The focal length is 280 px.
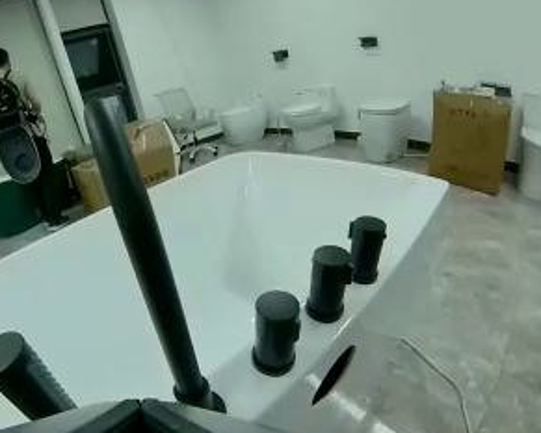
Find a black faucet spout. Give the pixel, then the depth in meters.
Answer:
[144,262], 0.147 meters

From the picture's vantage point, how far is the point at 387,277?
42.3 centimetres

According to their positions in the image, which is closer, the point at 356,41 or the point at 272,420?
the point at 272,420

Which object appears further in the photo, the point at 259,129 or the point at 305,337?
the point at 259,129

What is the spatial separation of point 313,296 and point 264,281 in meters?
0.702

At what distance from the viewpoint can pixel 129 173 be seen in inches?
5.57

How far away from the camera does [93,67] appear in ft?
9.753

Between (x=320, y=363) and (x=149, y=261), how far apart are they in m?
0.249

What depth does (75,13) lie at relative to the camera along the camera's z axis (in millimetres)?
2618

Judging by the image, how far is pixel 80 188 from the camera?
2069mm

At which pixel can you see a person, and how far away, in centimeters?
(43, 181), 202.8 centimeters

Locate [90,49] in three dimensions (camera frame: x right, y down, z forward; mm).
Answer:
(-2014, -2255, 2876)

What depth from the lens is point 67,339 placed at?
24.38 inches

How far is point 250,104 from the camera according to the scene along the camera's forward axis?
3769 mm

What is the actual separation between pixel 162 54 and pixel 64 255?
372.1 cm

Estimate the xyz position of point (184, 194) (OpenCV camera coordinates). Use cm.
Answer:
(-28.2, -8.2, 94.0)

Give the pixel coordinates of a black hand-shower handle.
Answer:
(25, 372)

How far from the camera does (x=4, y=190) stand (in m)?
1.754

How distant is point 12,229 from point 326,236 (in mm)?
2712

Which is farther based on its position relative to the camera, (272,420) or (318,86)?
(318,86)
